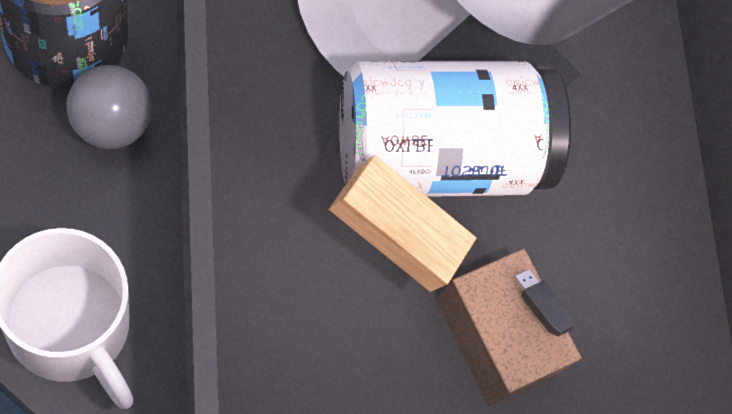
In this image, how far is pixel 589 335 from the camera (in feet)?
2.891

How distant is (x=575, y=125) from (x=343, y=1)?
0.640 feet

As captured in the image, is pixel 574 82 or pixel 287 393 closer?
pixel 287 393

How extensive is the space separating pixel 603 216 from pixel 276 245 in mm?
240

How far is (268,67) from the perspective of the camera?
907 millimetres

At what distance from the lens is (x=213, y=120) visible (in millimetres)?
886

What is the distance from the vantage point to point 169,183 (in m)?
0.869

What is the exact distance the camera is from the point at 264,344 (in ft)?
2.757

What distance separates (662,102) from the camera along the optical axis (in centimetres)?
95.2

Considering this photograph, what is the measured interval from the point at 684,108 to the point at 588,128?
3.16 inches

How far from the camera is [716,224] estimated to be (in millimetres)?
919

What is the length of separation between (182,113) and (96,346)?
6.79 inches

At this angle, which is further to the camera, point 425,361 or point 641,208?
point 641,208

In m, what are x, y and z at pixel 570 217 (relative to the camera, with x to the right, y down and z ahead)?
(0.148, 0.008, 0.908)

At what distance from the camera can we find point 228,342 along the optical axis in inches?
32.94

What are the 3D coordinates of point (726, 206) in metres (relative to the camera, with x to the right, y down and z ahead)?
(0.259, 0.000, 0.903)
